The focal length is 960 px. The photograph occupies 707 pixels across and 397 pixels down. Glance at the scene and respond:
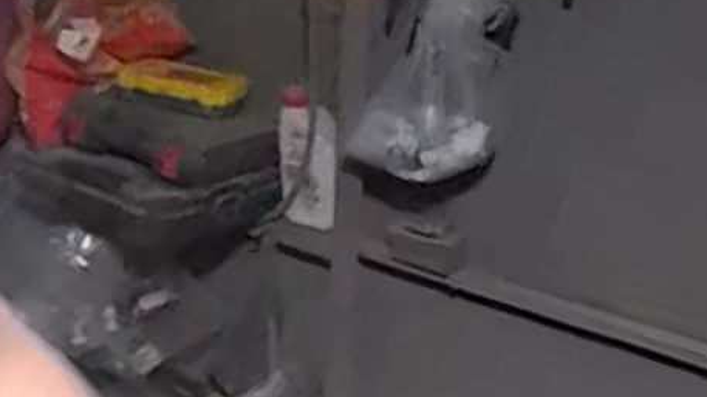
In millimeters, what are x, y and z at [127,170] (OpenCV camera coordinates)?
(-360, -44, 1562)

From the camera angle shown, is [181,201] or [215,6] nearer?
[181,201]

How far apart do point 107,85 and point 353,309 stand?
22.66 inches

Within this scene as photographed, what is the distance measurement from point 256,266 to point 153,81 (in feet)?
1.224

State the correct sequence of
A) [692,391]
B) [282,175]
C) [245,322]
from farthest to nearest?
[245,322]
[282,175]
[692,391]

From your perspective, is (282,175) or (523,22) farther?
(282,175)

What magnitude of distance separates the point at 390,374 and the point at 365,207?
1.100 feet

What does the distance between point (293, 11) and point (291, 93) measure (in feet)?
0.533

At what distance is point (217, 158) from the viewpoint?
160.2cm

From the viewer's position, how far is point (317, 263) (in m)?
1.706

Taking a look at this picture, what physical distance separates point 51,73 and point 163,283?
0.420 meters

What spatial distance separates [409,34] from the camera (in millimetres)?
1367

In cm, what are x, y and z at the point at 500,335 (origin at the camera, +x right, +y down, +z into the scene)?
(24.4, 22.9, 157.3)

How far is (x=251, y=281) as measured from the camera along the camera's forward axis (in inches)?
69.62

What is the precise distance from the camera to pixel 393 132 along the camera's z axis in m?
1.456

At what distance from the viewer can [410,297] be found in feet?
5.381

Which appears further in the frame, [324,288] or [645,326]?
[324,288]

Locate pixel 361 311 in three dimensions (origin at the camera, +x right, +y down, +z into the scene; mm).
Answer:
(14, 202, 1709)

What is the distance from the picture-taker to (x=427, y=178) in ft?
4.627

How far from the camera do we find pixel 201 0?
1.684m

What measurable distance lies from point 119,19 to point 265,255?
49.9cm

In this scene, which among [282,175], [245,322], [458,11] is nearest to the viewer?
[458,11]

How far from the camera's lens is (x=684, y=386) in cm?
142.3
